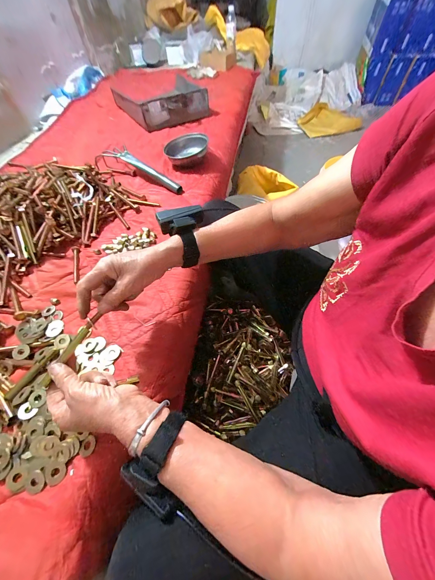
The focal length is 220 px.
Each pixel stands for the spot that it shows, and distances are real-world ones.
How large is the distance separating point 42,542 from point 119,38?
2363 mm

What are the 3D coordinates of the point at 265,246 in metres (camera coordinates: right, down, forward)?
(0.081, -0.073, 0.377)

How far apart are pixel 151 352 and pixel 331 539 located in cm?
29.7

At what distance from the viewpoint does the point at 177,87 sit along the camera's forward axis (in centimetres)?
106.4

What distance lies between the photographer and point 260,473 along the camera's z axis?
0.231 m

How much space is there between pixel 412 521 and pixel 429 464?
0.116 ft

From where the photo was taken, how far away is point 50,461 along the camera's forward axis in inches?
11.52

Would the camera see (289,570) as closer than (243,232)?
Yes

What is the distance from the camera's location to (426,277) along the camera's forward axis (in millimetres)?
161

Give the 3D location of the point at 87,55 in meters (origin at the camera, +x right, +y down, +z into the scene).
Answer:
(-0.693, -1.254, 1.182)

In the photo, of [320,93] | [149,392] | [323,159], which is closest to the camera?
[149,392]

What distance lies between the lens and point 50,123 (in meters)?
0.958

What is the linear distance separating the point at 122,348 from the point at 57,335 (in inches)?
4.73

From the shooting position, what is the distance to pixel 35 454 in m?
0.292

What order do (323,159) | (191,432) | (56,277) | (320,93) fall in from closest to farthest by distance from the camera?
(191,432), (56,277), (323,159), (320,93)

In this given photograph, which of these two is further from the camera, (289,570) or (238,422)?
(238,422)

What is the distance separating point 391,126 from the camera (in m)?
0.211

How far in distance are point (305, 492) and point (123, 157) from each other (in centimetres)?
82.5

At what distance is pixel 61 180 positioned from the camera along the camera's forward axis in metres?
0.559

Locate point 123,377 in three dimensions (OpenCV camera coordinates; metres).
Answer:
(-0.148, 0.138, 0.350)

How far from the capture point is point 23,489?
280 millimetres

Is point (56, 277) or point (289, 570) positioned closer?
point (289, 570)

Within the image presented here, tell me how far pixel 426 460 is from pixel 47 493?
0.399m
